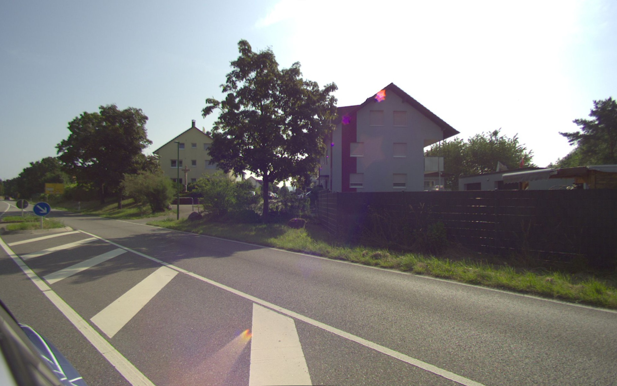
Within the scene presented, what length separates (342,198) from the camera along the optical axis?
37.4 ft

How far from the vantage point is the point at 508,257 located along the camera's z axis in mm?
7822

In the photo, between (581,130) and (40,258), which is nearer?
(40,258)

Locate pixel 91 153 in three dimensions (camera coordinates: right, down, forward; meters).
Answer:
(-19.52, -3.45, 29.48)

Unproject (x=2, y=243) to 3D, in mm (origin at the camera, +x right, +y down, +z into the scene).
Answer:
(-9861, 1642, 10489)

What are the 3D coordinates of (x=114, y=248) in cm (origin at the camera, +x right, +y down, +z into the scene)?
(-546, 159, 926)

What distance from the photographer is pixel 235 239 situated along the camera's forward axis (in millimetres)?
11781

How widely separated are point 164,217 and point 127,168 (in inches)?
387

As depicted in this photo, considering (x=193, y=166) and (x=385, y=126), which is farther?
(x=193, y=166)

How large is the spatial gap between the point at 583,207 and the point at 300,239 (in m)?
8.00

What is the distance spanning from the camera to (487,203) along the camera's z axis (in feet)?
27.0

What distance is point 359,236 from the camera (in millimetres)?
10723

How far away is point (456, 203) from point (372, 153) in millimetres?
19237

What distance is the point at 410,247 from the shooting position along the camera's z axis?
366 inches

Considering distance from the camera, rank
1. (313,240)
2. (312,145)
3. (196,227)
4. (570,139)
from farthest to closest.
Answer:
(570,139) → (196,227) → (312,145) → (313,240)

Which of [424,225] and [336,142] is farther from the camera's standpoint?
[336,142]

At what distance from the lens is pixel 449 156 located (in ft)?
179

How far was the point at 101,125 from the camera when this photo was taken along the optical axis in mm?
30519

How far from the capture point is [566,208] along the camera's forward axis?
7.23 meters

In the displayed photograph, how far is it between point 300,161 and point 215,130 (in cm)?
499

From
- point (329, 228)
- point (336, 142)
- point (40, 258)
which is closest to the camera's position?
point (40, 258)

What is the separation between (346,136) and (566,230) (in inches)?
836

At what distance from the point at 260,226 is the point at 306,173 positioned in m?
3.48
